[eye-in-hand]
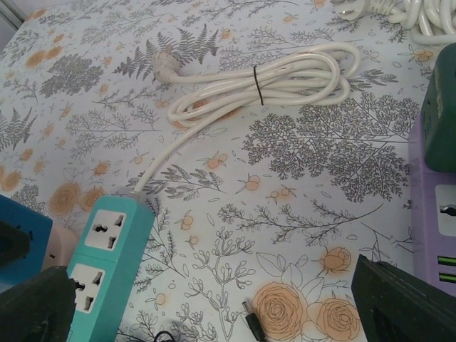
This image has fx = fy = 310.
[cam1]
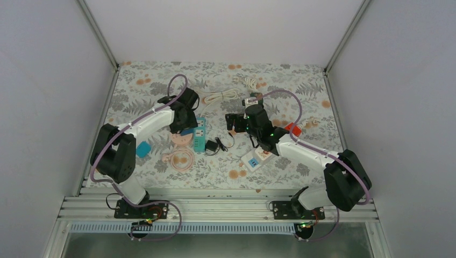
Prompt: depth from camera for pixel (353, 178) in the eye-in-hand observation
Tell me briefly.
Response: I'd say 25.0 cm.

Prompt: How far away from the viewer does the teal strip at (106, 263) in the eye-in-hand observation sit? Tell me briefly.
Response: The teal strip at (106, 263) in the eye-in-hand observation sits about 24.5 cm away.

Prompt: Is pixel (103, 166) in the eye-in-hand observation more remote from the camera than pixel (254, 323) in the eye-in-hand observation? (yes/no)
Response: Yes.

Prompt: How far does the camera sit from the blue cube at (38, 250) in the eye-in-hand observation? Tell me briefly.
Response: Its depth is about 23.2 cm.

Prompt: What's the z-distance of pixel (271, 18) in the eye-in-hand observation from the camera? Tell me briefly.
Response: 37.6 cm from the camera.

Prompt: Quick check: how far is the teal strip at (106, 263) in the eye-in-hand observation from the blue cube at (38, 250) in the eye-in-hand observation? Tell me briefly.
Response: Close to 5.2 cm.

